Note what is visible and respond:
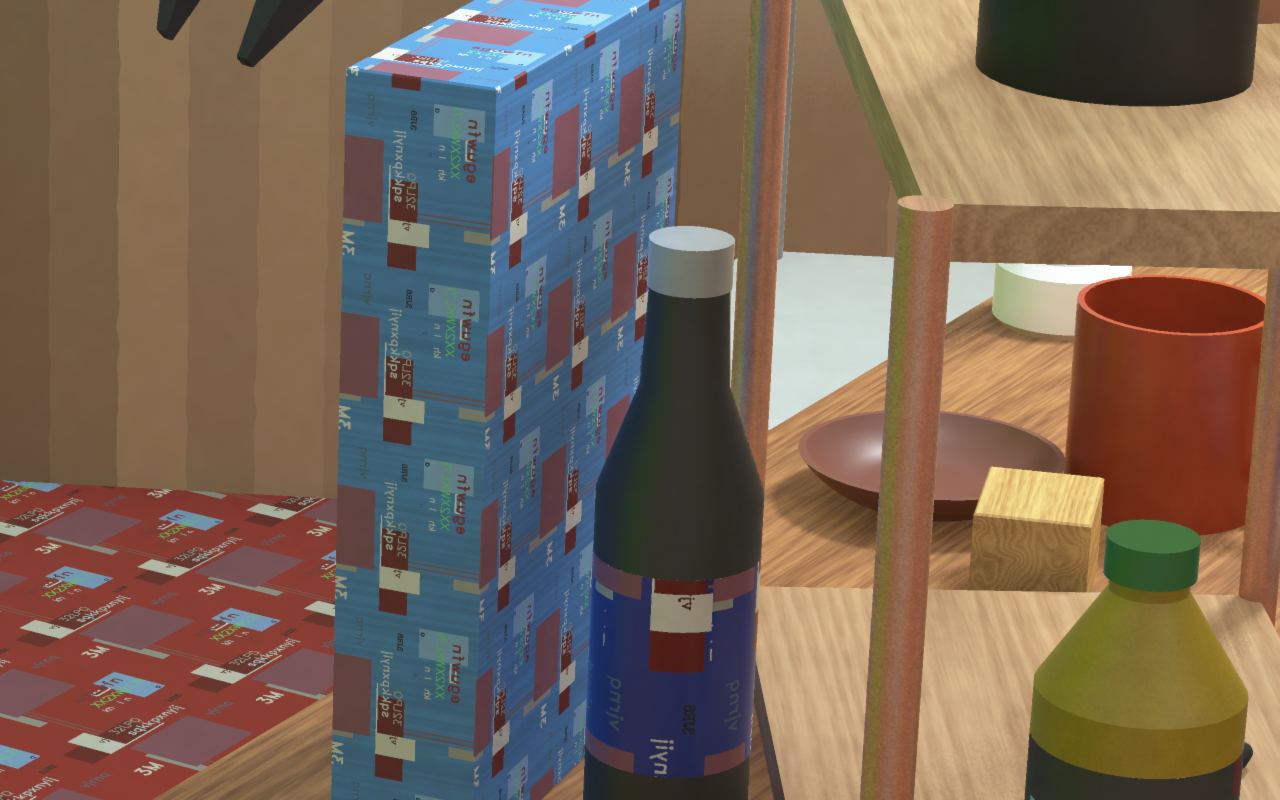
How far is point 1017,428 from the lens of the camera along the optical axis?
6.572ft

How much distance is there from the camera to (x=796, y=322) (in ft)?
10.996

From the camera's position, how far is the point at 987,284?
11.363ft

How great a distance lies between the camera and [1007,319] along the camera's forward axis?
2206mm

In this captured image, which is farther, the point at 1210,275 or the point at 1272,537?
the point at 1210,275

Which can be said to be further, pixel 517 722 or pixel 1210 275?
pixel 1210 275

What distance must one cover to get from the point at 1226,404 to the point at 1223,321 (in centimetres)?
7.1

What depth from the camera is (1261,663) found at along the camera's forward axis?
5.773 feet

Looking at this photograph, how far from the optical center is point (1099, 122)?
134.7cm

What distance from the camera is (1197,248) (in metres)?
1.265

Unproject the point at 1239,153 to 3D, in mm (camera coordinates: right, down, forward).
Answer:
(179, -73, 1321)

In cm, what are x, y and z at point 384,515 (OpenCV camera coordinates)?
(-9.0, 4.1, 155.8)

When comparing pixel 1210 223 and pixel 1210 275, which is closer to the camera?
pixel 1210 223

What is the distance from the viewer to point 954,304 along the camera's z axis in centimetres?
341.1

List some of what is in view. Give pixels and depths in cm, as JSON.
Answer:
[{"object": "bottle", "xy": [676, 552], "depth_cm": 154.6}]

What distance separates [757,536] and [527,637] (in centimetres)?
10.0

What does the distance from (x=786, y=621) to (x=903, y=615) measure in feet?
1.618

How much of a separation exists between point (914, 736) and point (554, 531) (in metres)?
0.334
